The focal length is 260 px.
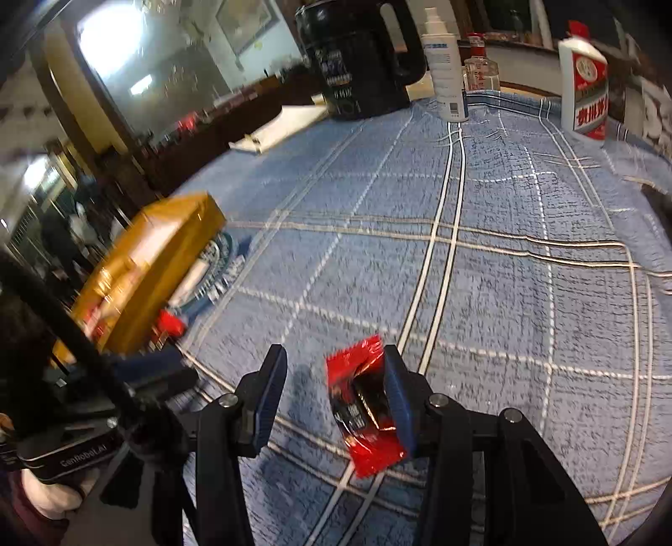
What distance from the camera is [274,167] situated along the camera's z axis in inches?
13.43

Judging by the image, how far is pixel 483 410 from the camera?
0.310 feet

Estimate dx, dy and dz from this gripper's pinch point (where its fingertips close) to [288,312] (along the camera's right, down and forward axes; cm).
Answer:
(-3.0, -1.8, 3.9)

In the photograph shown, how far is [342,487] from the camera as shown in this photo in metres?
0.093

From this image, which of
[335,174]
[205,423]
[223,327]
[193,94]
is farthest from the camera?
[193,94]

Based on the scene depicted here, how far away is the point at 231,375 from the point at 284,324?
0.049 m

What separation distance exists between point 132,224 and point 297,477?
458 millimetres

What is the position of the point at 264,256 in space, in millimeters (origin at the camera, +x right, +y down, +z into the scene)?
(-58, -24, 214)

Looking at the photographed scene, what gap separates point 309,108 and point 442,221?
474mm

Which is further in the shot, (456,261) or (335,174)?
(335,174)

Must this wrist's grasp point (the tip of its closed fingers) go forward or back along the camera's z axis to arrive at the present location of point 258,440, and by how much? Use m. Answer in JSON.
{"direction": "back", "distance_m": 0.064}

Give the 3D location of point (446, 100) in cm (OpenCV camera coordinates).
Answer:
(15.1, -24.5, 25.5)

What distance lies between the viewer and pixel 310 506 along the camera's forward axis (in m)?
0.090

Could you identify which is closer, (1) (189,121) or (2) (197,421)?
(2) (197,421)

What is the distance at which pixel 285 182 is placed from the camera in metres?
0.294

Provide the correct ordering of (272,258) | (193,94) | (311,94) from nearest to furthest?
(272,258) → (193,94) → (311,94)

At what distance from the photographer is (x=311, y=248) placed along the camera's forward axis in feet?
0.656

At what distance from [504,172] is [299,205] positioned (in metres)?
0.201

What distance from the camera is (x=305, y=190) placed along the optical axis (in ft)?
0.863

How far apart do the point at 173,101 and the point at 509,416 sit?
1.682 metres

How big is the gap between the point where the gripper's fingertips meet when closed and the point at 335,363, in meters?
0.012

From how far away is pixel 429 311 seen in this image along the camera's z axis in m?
0.136

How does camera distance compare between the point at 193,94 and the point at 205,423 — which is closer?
the point at 205,423

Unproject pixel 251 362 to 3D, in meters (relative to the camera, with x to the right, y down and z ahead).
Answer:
(-0.051, 0.049, 0.153)

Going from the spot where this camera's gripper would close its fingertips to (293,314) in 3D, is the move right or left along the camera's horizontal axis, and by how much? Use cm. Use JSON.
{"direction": "left", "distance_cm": 2.7}

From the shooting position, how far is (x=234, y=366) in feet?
0.510

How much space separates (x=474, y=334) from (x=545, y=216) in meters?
0.118
